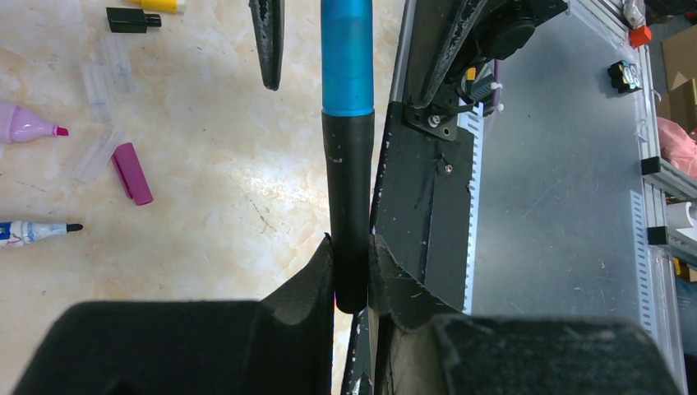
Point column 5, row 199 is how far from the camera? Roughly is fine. About 208 mm.
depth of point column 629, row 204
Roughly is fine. About 571 mm.
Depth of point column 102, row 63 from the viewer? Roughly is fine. About 242 mm.
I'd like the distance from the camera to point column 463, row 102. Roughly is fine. About 421 mm.
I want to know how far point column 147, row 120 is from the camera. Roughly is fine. About 254 mm.
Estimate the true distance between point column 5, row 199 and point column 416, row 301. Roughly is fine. About 256 mm.
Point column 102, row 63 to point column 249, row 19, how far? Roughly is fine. About 124 mm.
